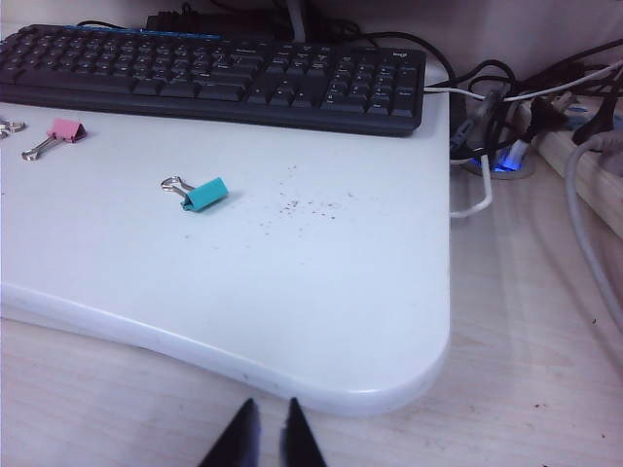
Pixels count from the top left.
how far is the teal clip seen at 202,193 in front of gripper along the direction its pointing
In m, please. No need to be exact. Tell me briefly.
About 0.18 metres along the axis.
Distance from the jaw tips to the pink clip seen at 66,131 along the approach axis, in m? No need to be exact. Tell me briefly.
0.27 metres along the approach axis.
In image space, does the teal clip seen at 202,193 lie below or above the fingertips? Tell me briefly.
In the picture, the teal clip seen at 202,193 is above the fingertips.
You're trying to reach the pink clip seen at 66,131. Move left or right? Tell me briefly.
Left.
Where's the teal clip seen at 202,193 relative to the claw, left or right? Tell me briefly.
Looks like left.
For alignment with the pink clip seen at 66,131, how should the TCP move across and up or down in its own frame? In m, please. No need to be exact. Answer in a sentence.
The gripper should go 0.19 metres left and 0.03 metres down.
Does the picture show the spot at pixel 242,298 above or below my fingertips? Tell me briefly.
The spot at pixel 242,298 appears above the fingertips in the picture.
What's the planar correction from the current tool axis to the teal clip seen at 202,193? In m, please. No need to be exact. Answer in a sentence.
It's 0.07 metres left and 0.04 metres down.
